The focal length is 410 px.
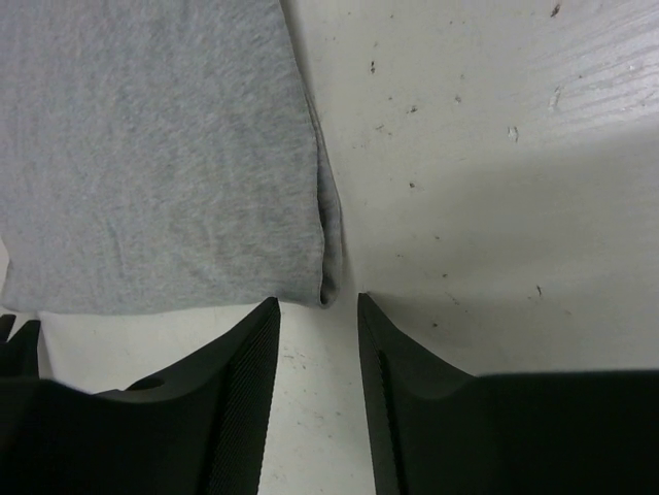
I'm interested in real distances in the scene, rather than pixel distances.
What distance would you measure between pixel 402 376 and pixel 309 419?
0.405 feet

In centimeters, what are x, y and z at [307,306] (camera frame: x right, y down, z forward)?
(-1.0, 2.3, 17.0)

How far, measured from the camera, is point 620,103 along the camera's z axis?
0.09 meters

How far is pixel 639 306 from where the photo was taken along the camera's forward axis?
0.326 feet

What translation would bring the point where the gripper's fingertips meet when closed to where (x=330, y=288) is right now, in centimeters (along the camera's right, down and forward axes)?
(0.4, -0.5, 1.1)

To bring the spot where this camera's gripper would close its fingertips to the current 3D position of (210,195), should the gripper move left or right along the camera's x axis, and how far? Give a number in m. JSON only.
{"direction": "left", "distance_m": 0.053}

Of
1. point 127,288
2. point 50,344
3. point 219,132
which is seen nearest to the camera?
point 219,132

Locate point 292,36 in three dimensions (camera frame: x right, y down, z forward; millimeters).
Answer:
(-14, -79, 148)

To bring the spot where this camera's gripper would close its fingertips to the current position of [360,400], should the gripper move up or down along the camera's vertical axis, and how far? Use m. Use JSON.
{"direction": "down", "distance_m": 0.041}

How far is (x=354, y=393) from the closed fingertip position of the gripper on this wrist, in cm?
4.3

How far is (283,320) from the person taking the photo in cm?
18.1

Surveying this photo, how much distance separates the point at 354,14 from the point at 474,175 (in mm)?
66

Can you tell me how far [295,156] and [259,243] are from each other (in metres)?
0.04

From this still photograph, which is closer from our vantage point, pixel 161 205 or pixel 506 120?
pixel 506 120

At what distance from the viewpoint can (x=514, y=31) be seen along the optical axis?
0.10m

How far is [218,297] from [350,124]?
0.380 feet

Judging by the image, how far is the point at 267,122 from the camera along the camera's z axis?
164 mm

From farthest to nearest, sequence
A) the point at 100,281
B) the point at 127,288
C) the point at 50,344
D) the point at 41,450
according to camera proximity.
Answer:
the point at 50,344 → the point at 100,281 → the point at 127,288 → the point at 41,450

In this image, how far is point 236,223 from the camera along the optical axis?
18.8 centimetres

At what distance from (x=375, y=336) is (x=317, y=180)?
72 mm

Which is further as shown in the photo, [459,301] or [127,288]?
[127,288]

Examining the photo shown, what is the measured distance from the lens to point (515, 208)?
4.45 inches

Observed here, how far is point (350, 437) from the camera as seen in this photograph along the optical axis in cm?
17.0

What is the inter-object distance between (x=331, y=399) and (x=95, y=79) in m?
0.23

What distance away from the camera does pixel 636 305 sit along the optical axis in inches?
3.93

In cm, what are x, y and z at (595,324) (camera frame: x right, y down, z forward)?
(7.0, 1.9, 10.6)

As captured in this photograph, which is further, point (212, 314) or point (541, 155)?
point (212, 314)
